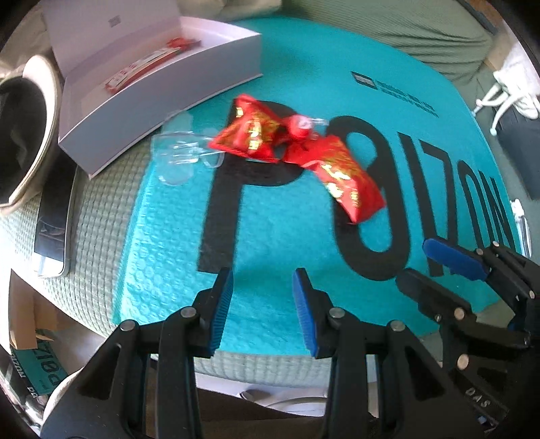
please estimate depth for pixel (248,244) 137 mm.
please estimate depth for pixel (213,108) 178 mm.
please estimate depth for pixel (324,349) 62 mm.
please estimate depth for pixel (162,90) 137 mm.
